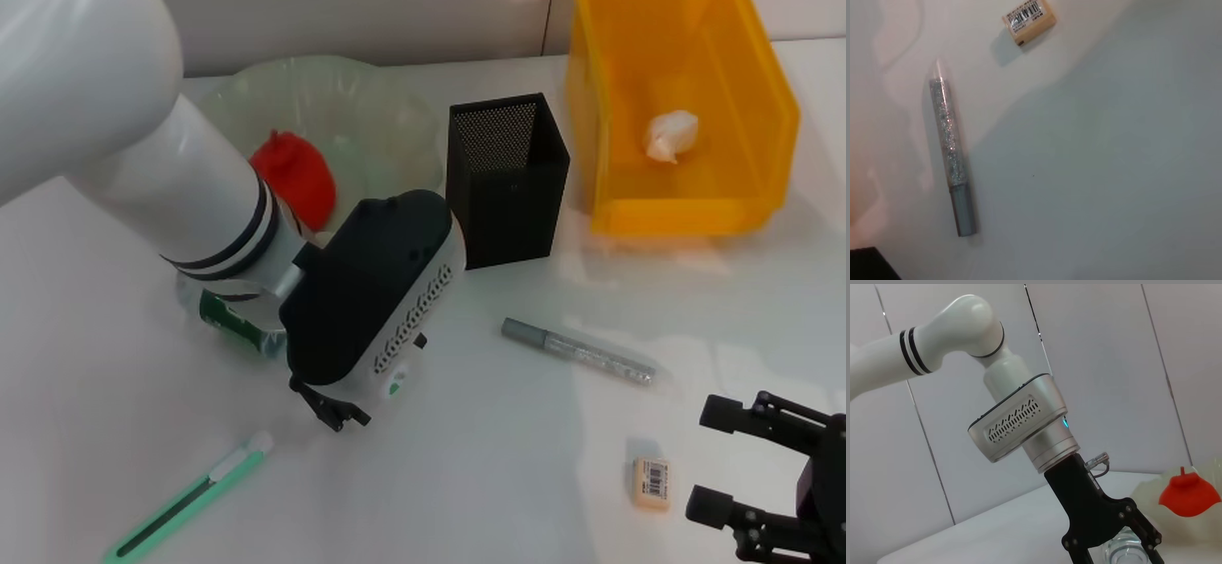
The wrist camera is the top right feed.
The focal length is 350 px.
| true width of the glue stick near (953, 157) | 0.5 in |
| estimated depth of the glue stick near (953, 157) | 9.5 in |
